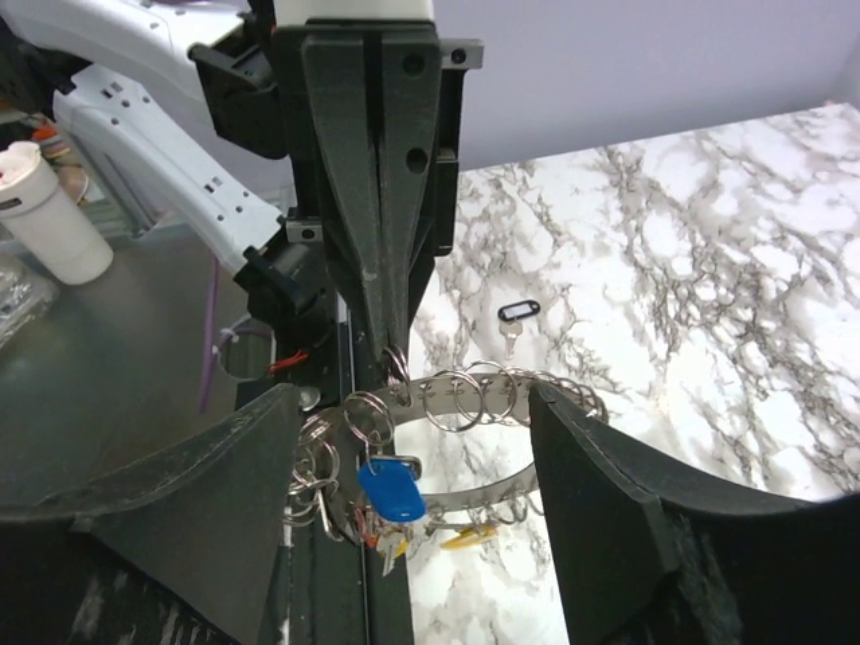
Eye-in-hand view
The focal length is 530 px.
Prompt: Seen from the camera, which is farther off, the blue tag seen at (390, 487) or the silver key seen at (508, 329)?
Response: The silver key

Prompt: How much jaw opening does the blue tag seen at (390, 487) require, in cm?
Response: Approx. 2.1 cm

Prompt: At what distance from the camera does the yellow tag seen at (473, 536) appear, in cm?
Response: Approx. 44.2 cm

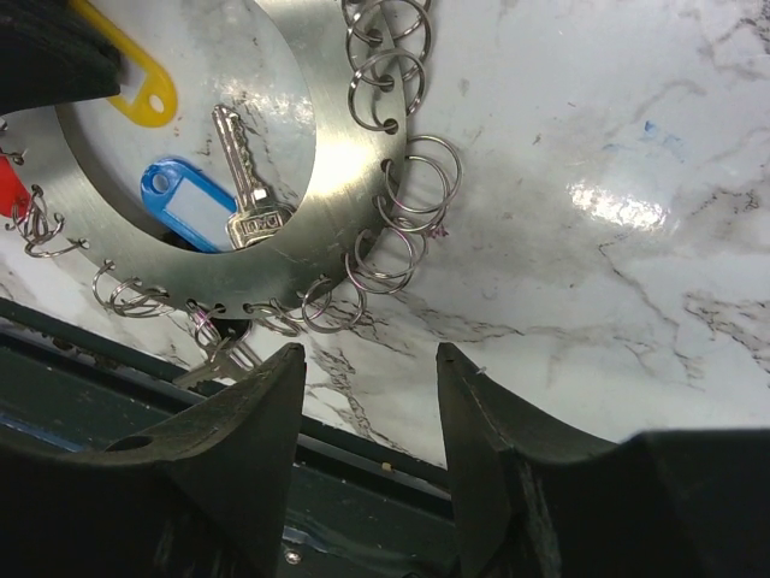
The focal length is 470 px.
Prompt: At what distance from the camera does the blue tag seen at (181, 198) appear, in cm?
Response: Approx. 16.4 cm

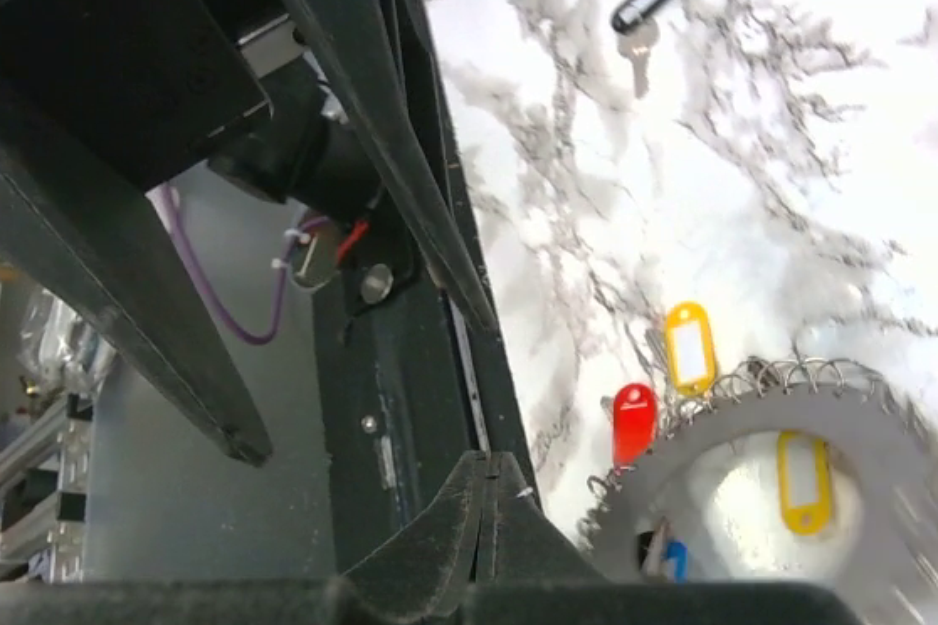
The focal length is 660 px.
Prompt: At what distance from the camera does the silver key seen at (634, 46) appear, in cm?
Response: Approx. 38.9 cm

